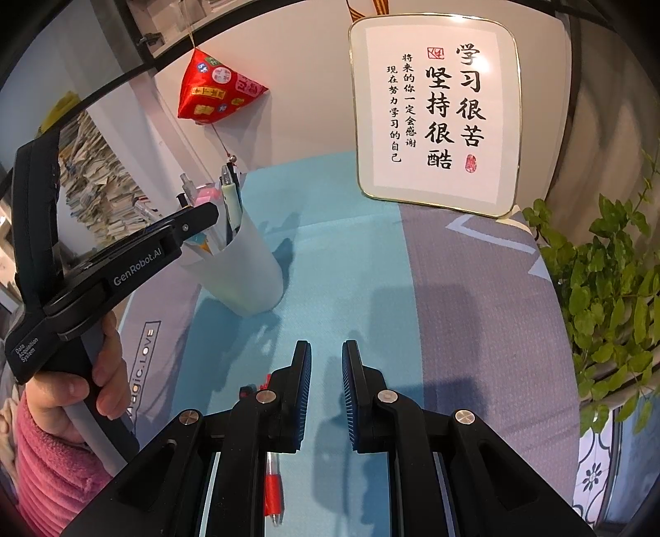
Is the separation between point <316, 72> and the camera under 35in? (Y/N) Y
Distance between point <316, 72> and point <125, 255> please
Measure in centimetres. 55.9cm
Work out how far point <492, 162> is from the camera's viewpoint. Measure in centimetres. 20.9cm
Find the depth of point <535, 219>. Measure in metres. 0.406m
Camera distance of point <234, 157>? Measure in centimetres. 51.0cm
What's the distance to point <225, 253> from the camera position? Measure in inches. 7.3in
